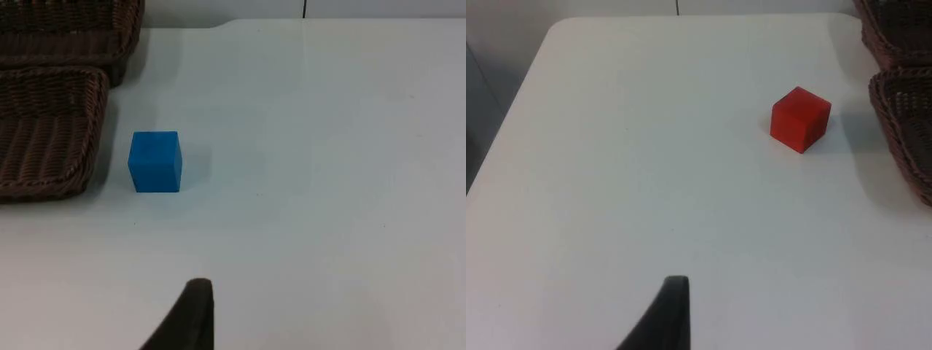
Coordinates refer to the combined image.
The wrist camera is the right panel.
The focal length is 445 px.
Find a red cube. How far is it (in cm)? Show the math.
Position in the image: (800, 120)
Edges: (785, 144), (812, 93)
Span in pixels = sqrt((812 - 785)^2 + (144 - 93)^2) = 58 px
Physical span: about 6.7 cm
Depth = focal length * physical span / span in pixels = 445 * 6.7 / 58 = 51.4 cm
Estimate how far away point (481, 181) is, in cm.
53.7
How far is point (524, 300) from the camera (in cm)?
43.5
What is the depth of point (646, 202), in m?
0.51
